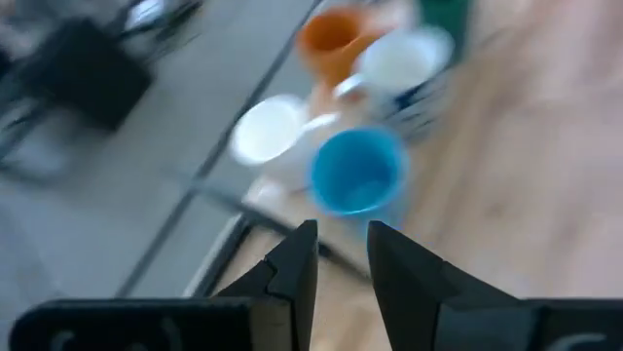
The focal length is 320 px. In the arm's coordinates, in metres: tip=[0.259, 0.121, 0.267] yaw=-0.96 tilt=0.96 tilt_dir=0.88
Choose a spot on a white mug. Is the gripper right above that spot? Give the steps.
White mug: at (274, 145)
Spot straight below the gripper: (418, 325)
Error right in the picture ≈ -0.101 m
Error up in the picture ≈ 0.154 m
Picture right, in the arm's axes = (cos(yaw), sin(yaw)) = (cos(-0.96), sin(-0.96)) = (0.574, -0.819)
Picture up, in the arm's axes = (-sin(yaw), cos(yaw)) = (0.819, 0.574)
Move = error right * picture right + error up * picture up = -0.101 * (0.574, -0.819) + 0.154 * (0.819, 0.574) = (0.068, 0.171) m
Goal = tip + move = (0.259, 0.121) + (0.068, 0.171) = (0.327, 0.292) m
Distance to move = sqrt(0.068^2 + 0.171^2) = 0.184 m
Lined up (within 0.02 m)? 0.184 >= 0.02, so no
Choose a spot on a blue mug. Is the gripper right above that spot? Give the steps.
Blue mug: at (360, 165)
Spot straight below the gripper: (418, 325)
Error right in the picture ≈ -0.025 m
Error up in the picture ≈ 0.141 m
Picture right, in the arm's axes = (cos(yaw), sin(yaw)) = (cos(-0.96), sin(-0.96)) = (0.574, -0.819)
Picture up, in the arm's axes = (-sin(yaw), cos(yaw)) = (0.819, 0.574)
Move = error right * picture right + error up * picture up = -0.025 * (0.574, -0.819) + 0.141 * (0.819, 0.574) = (0.101, 0.101) m
Goal = tip + move = (0.259, 0.121) + (0.101, 0.101) = (0.360, 0.222) m
Distance to move = sqrt(0.101^2 + 0.101^2) = 0.143 m
Lined up (within 0.02 m)? 0.143 >= 0.02, so no
